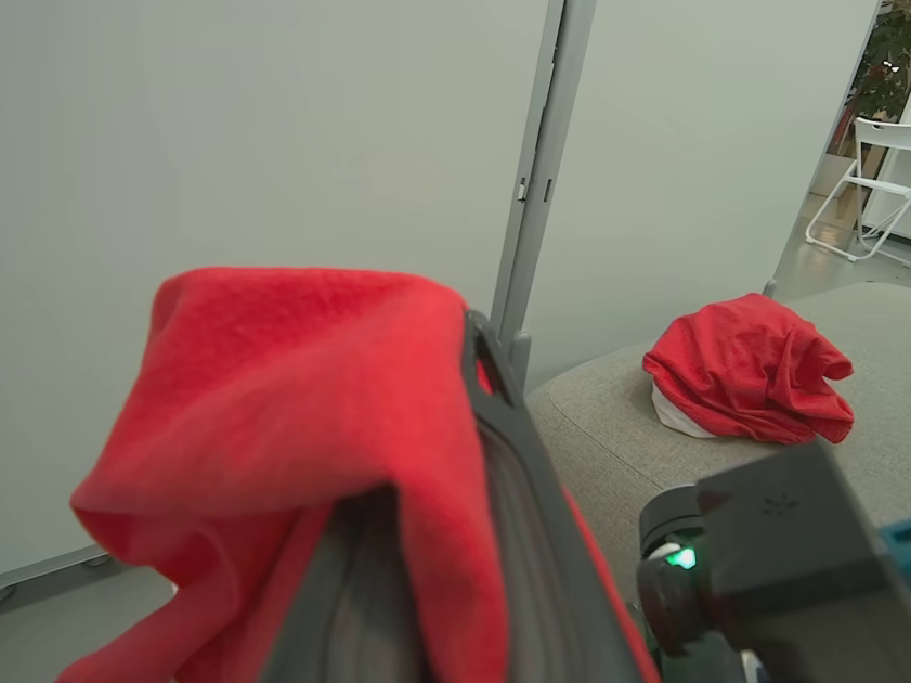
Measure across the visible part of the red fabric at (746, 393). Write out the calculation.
True size ≈ 12.3 cm
Edge pixels: (714, 433), (806, 321)
Size in the image = √((806 − 714)² + (433 − 321)²) = 145 px
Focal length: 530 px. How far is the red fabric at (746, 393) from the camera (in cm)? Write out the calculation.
Distance = focal length × true size / size in the image = 530 × 12.3 / 145 = 45.0 cm
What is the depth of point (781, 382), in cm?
43.5
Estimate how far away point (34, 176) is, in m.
0.42
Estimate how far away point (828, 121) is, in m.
1.23
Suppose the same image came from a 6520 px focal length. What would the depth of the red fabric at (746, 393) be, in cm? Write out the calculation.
Distance = focal length × true size / size in the image = 6520 × 12.3 / 145 = 553.1 cm
